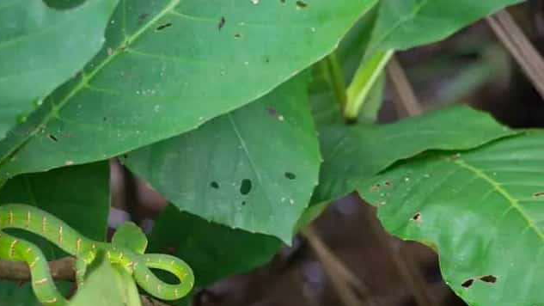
> In this picture, how far from the camera is the large green leaf at pixel [396, 145]?
792 millimeters.
